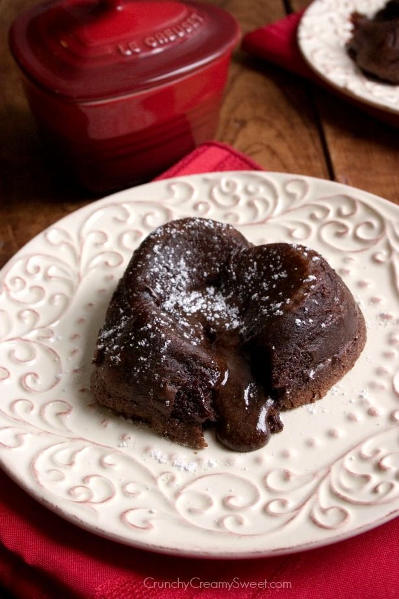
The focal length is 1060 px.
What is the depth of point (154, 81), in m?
0.466
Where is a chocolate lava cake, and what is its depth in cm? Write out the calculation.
Position in the image: (223, 335)
Endpoints: (95, 354), (360, 313)
Size in the image = √((360 − 95)² + (354 − 313)²) = 268 px
Real size ≈ 9.8 cm
Distance = focal length × real size ÷ size in the image = 1060 × 9.8 ÷ 268 = 38.8 cm
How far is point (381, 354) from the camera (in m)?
0.403
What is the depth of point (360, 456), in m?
0.368
